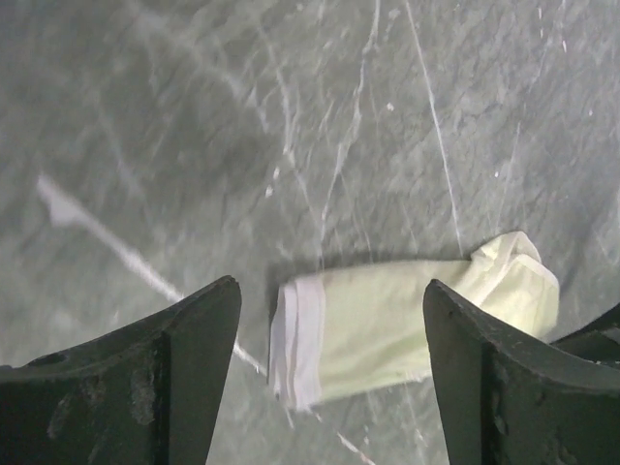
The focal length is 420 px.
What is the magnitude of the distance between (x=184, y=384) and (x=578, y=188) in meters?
0.38

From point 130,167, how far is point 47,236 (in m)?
0.04

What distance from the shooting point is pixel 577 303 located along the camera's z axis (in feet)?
1.22

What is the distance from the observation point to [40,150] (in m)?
0.18

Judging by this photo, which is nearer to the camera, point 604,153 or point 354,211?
point 354,211

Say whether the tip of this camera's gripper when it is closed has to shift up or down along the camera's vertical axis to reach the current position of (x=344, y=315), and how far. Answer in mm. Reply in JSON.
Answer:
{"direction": "down", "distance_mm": 28}

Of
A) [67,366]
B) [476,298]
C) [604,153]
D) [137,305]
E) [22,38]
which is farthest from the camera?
[604,153]

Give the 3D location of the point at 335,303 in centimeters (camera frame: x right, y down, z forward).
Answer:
(1.5, 3.9, 23.0)

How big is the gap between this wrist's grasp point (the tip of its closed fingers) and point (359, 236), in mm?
107

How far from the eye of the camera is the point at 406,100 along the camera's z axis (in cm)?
25.6

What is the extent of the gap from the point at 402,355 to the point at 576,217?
0.23 metres

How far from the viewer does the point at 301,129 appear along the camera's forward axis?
0.23m

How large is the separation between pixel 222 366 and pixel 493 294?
0.752 ft

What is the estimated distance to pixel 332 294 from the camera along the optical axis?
0.23 metres

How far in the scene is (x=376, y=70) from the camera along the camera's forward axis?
0.801ft

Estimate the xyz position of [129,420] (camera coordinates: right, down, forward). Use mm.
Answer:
(-32, 34, 77)

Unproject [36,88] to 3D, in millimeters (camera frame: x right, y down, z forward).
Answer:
(-108, -57, 174)

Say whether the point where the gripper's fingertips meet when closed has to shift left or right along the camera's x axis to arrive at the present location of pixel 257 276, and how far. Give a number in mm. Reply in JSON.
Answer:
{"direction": "left", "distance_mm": 35}

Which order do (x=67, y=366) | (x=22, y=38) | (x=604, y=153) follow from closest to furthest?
(x=67, y=366)
(x=22, y=38)
(x=604, y=153)

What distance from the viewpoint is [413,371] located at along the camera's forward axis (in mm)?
267

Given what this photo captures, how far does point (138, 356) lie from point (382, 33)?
226mm

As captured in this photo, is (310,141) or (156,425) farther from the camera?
(310,141)

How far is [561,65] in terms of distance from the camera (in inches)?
12.67

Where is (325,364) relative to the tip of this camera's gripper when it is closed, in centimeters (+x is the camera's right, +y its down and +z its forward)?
(0.1, 5.5, 8.2)

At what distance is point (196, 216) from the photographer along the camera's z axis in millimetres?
208

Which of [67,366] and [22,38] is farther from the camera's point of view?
[22,38]

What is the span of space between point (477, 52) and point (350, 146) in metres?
0.12
